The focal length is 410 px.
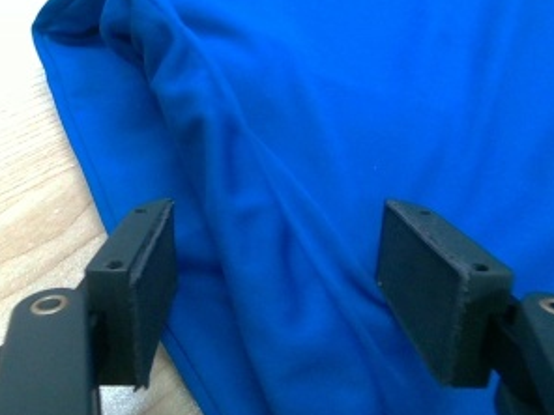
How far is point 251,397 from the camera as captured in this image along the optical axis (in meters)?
0.083

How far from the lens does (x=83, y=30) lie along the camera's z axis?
14.2 cm

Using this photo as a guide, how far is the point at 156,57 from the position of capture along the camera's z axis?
124 mm

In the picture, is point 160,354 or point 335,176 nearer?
point 160,354

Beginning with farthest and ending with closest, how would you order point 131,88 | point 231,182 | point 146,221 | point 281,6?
1. point 281,6
2. point 131,88
3. point 231,182
4. point 146,221

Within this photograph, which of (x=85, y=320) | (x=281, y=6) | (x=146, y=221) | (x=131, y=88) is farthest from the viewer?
(x=281, y=6)

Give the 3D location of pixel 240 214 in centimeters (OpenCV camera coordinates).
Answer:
(-0.9, 0.2, 10.0)

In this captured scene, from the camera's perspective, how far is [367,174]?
0.119 metres

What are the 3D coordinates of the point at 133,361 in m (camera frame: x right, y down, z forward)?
(-0.024, 0.026, 0.067)

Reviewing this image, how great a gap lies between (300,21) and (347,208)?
9.0 cm

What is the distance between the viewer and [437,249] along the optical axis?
0.252ft

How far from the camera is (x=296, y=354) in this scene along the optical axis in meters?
0.086

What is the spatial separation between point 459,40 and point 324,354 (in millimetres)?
140

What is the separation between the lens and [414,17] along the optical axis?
0.168m

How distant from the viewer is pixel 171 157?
4.49 inches

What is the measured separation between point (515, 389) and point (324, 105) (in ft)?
0.306

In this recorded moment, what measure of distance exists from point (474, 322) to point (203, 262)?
0.187 ft

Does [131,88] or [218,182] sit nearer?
[218,182]

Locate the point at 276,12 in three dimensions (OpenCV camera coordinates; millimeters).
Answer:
(-1, -78, 162)

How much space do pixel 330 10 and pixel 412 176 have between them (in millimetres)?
85

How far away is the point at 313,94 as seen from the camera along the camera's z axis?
134mm

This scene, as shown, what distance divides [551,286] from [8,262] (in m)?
0.142

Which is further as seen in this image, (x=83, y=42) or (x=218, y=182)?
(x=83, y=42)
